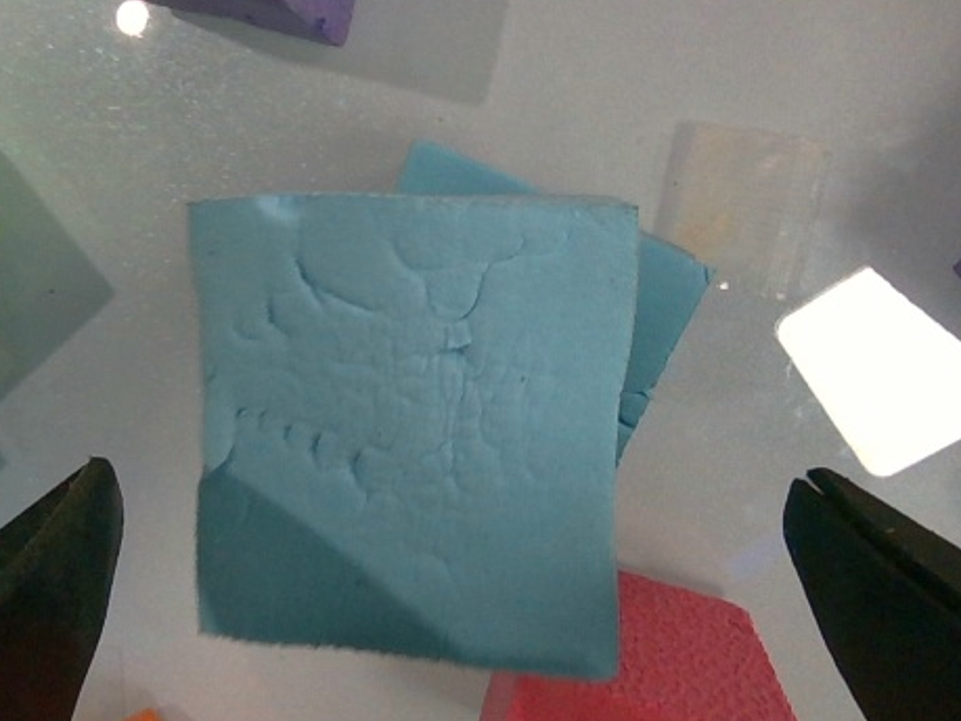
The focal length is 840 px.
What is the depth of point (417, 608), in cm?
11.0
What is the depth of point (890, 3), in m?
0.196
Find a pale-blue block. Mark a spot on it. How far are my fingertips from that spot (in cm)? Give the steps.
Where the fingertips would meet: at (444, 494), depth ~ 10.2 cm
Pale-blue block: at (417, 357), depth ~ 10.6 cm
Ahead = object depth - fingertip depth = 10.6 - 10.2 = 0.4 cm
Right of the fingertips ~ -0.3 cm
Down from the fingertips ~ -1.6 cm
Distance = sqrt(ahead**2 + right**2 + down**2) = sqrt(0.4**2 + (-0.3)**2 + (-1.6)**2) = 1.7 cm
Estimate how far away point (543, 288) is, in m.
0.102
